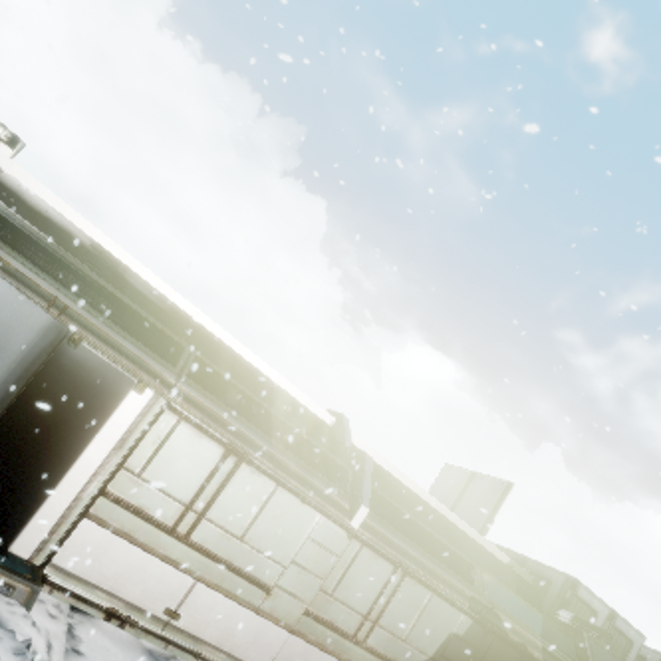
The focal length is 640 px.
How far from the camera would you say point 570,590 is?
1454cm

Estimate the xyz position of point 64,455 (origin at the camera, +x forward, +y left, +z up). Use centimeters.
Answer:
(841, 343, -169)

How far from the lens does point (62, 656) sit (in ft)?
23.3

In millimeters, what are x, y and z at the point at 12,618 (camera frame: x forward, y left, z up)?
(6737, 3391, -3127)

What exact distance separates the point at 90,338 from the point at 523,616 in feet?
32.9

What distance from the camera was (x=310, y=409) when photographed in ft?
42.9

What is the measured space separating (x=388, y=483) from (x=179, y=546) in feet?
18.0

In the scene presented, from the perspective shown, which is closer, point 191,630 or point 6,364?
point 6,364

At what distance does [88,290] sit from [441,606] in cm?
935

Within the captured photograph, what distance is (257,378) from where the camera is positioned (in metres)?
12.1

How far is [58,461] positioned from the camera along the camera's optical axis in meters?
8.38

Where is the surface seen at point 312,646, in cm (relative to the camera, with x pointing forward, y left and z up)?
(957, 28, -507)

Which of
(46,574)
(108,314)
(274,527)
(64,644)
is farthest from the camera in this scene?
(108,314)

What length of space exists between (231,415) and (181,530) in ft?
6.18

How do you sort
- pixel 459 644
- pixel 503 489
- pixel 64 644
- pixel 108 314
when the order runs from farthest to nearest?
pixel 503 489 > pixel 108 314 > pixel 459 644 > pixel 64 644

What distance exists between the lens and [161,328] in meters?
9.95

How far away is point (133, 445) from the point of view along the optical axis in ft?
28.8

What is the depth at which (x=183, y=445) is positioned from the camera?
29.1 feet

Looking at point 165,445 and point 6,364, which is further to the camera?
point 165,445

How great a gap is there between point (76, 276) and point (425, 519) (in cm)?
874

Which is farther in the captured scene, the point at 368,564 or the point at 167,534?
the point at 368,564

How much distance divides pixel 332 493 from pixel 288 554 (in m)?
1.37

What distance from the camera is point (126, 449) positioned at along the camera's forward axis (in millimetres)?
8721
